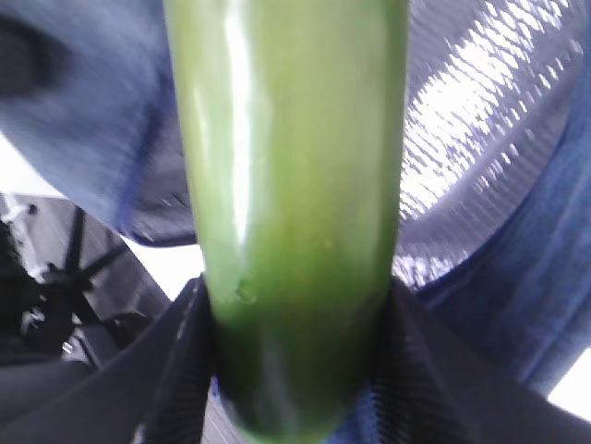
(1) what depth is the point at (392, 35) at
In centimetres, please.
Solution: 7.8
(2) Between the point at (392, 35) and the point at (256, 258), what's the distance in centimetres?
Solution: 4.6
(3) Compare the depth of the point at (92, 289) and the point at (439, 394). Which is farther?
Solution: point at (92, 289)
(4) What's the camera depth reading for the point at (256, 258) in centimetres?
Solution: 8.5
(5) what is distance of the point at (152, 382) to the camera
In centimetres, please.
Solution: 7.1
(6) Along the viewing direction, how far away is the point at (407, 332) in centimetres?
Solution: 8.7
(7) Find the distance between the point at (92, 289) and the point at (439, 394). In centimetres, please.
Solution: 210.4
